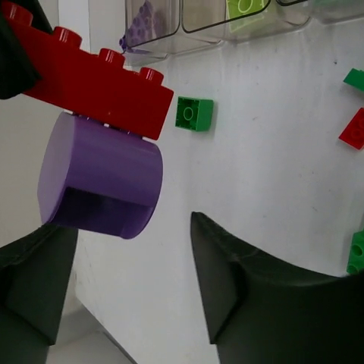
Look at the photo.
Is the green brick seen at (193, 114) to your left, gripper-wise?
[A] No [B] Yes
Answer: [A] No
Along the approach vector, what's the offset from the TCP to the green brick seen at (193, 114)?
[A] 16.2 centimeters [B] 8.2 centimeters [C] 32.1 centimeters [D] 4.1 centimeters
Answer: [A] 16.2 centimeters
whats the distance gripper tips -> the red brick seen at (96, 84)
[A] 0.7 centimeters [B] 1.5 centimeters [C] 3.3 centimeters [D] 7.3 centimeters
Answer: [D] 7.3 centimeters
